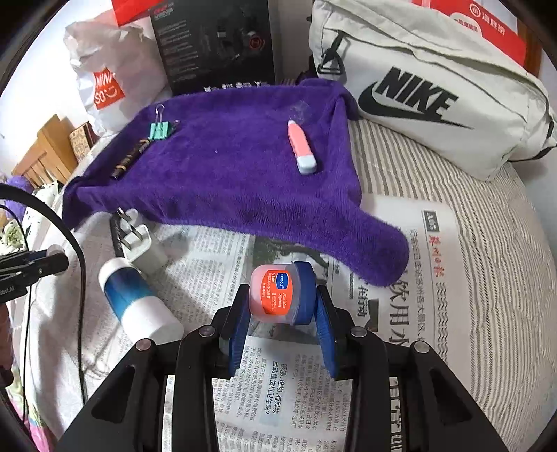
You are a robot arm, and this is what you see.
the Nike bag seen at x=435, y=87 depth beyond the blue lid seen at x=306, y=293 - 3.7 cm
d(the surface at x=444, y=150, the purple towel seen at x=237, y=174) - 24.5 cm
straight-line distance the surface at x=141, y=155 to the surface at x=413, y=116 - 35.7 cm
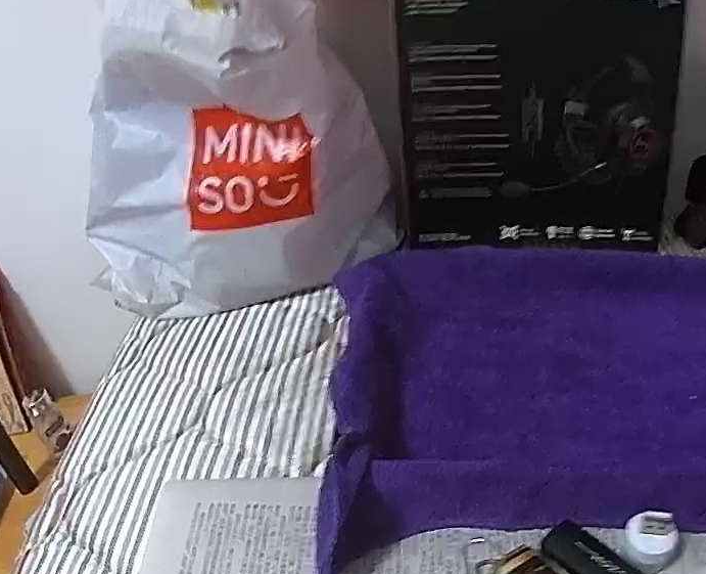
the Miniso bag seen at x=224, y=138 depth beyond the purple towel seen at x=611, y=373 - 5.8 cm
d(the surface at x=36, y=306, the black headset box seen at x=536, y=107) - 59.6 cm
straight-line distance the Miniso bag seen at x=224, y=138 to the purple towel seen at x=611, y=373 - 29.1 cm
